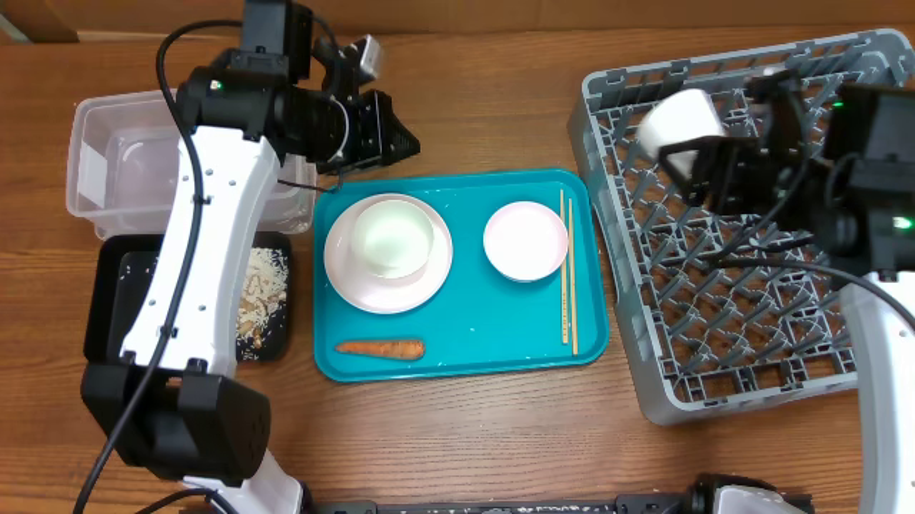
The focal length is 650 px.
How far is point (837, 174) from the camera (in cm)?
53.1
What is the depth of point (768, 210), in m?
0.576
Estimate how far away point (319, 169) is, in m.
0.682
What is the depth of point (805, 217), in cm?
54.2
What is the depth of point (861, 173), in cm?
48.6
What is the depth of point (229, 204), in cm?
46.3
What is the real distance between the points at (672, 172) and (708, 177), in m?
0.052
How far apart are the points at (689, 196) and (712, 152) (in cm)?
4.6
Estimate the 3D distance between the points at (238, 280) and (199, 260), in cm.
3.7
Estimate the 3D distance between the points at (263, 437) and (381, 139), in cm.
28.7
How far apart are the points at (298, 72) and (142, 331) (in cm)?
26.6
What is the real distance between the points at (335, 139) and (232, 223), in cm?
18.2
